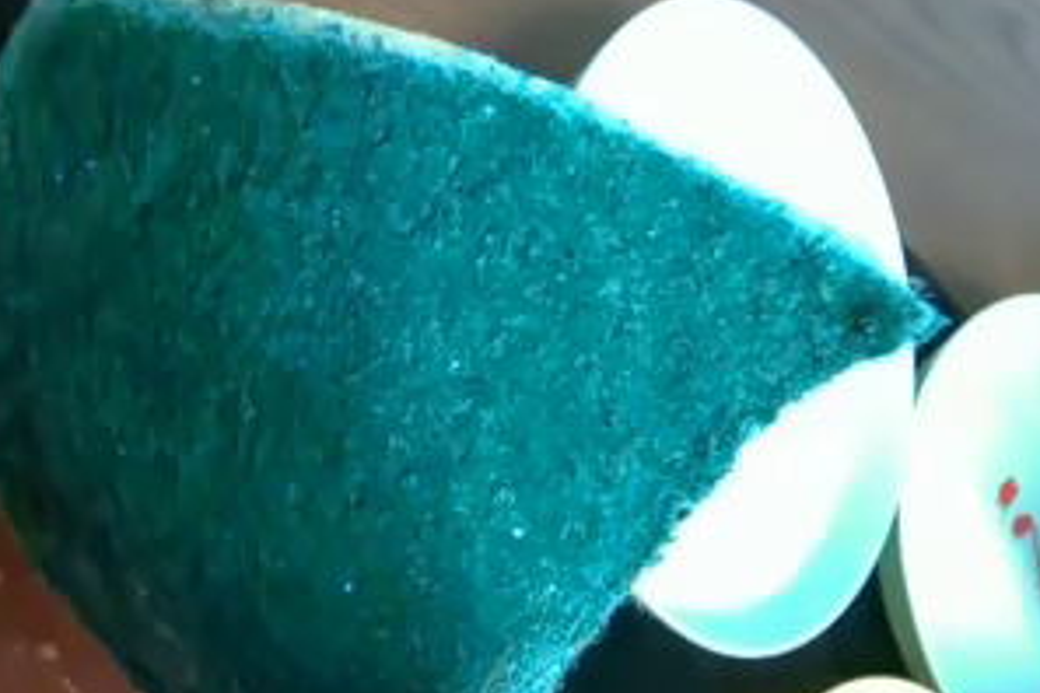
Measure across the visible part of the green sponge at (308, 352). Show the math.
Real size ≈ 5.1 cm
Edge pixels: (78, 606), (551, 85)
Apparent size = √((551 - 78)² + (606 - 85)²) = 704 px
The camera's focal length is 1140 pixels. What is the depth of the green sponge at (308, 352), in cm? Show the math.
Distance = focal length × real size / apparent size = 1140 × 5.1 / 704 = 8.3 cm
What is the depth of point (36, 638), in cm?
21.3
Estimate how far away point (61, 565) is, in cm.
8.6
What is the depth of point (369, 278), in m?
0.077
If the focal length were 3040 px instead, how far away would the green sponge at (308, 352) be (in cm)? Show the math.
Distance = focal length × real size / apparent size = 3040 × 5.1 / 704 = 22.0 cm
